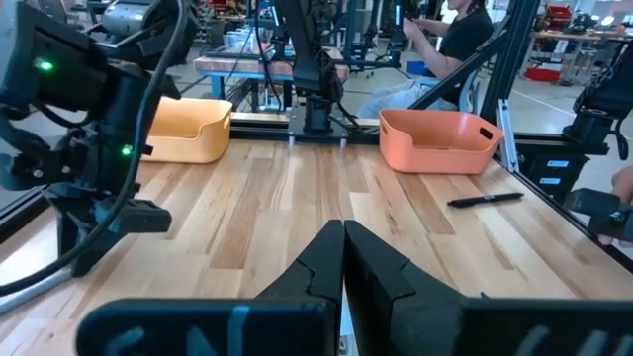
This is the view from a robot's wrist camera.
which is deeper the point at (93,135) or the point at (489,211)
the point at (489,211)
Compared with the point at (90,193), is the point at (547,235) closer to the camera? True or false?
false
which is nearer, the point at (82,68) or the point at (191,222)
the point at (82,68)
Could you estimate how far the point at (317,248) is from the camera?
8.1 cm
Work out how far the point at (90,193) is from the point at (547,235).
53.0 cm
